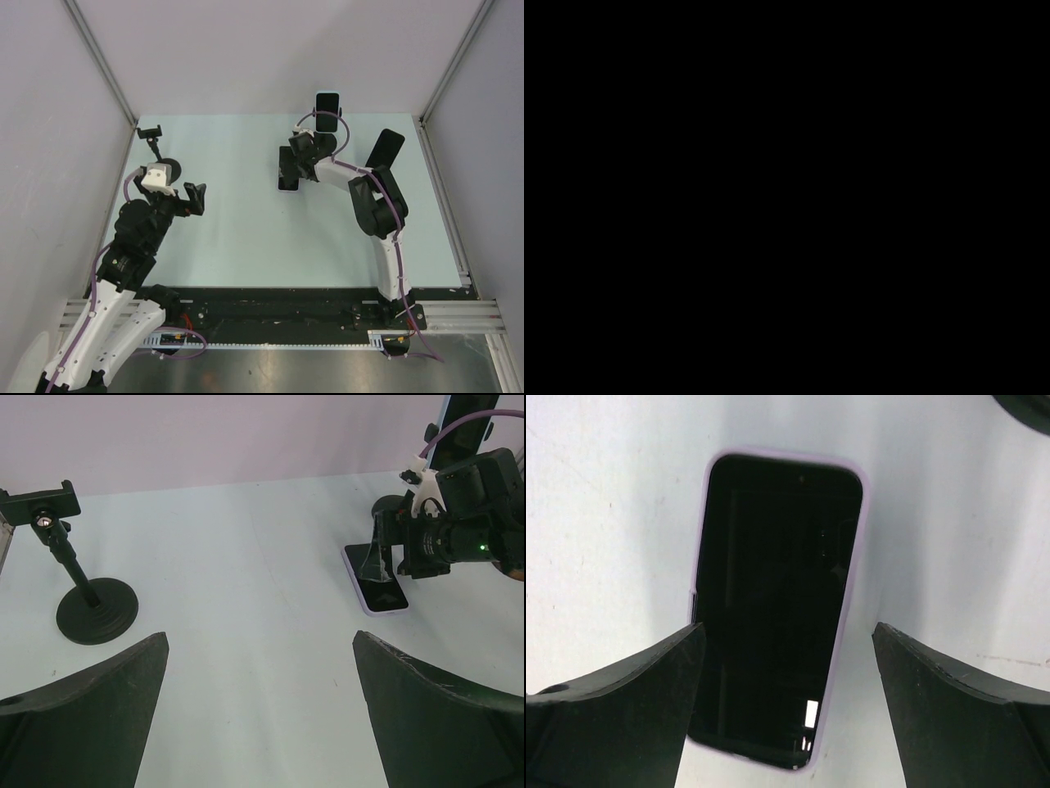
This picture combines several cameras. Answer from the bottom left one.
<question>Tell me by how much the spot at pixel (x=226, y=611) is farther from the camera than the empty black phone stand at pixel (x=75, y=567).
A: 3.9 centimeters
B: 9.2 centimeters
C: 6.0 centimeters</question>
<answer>B</answer>
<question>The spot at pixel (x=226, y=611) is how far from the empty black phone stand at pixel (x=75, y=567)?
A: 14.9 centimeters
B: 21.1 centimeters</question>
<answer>B</answer>
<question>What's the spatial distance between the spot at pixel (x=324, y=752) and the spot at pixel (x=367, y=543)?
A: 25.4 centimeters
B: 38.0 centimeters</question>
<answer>B</answer>
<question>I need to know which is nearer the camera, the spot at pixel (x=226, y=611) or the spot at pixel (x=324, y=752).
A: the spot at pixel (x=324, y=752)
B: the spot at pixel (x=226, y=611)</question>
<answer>A</answer>
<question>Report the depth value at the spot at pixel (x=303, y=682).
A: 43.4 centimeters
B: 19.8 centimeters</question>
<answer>A</answer>
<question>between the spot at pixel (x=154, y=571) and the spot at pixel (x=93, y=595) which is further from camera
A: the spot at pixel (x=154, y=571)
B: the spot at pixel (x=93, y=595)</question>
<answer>A</answer>
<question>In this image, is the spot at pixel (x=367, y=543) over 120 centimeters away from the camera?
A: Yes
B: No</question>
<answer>B</answer>
